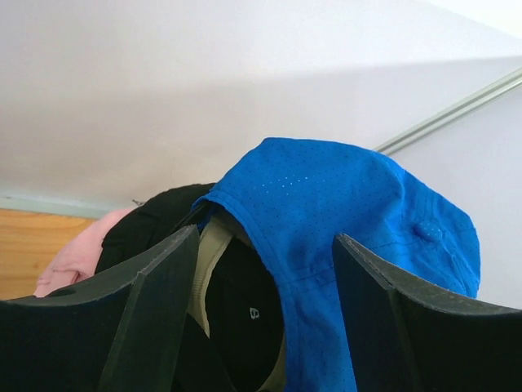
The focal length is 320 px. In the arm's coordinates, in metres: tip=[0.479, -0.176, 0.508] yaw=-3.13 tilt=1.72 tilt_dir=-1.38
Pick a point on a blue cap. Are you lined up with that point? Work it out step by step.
Blue cap: pixel (296, 193)
Where the gripper would land, going straight down: (264, 238)
Error right in the picture ≈ 0.002 m
Error up in the picture ≈ 0.023 m
Picture right, in the arm's axes = (cos(yaw), sin(yaw)) = (cos(-3.13), sin(-3.13)) = (-1.000, -0.012)
Picture up, in the arm's axes = (-sin(yaw), cos(yaw)) = (0.012, -1.000)
Move = error right × picture right + error up × picture up = 0.002 × (-1.000, -0.012) + 0.023 × (0.012, -1.000) = (-0.002, -0.023) m
New position = tip + move = (0.479, -0.176) + (-0.002, -0.023) = (0.477, -0.199) m
Distance to move = √((-0.002)² + (-0.023)²) = 0.023 m
Lined up (within 0.02 m)? 0.023 ≥ 0.02, so no
